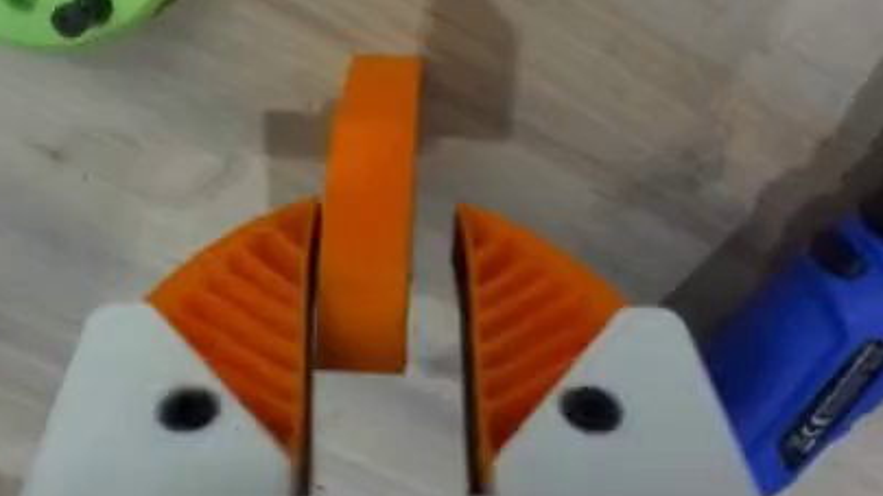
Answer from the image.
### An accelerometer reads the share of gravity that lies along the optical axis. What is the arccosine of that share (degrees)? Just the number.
33

